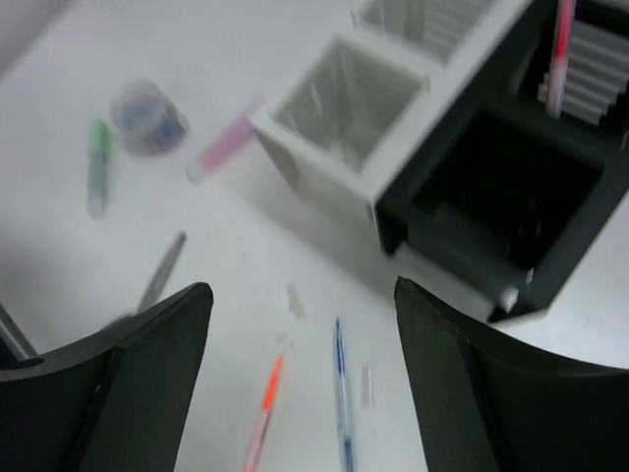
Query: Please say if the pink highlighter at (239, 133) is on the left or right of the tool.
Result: The pink highlighter at (239, 133)? left.
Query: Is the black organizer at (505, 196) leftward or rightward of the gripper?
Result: Right, I think.
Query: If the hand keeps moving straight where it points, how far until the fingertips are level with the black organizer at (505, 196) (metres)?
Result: Close to 0.137 metres.
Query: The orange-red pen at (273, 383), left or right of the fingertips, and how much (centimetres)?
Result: That's 3.1 centimetres left.
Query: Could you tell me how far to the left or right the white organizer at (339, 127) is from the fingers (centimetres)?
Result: I'd say 2.8 centimetres right.
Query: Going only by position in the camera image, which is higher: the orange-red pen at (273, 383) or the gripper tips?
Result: In the camera image, the gripper tips appear higher than the orange-red pen at (273, 383).
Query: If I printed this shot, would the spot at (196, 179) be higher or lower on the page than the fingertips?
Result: The spot at (196, 179) is higher in the shot.
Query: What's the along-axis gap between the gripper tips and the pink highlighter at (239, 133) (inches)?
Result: Estimated 10.3 inches.
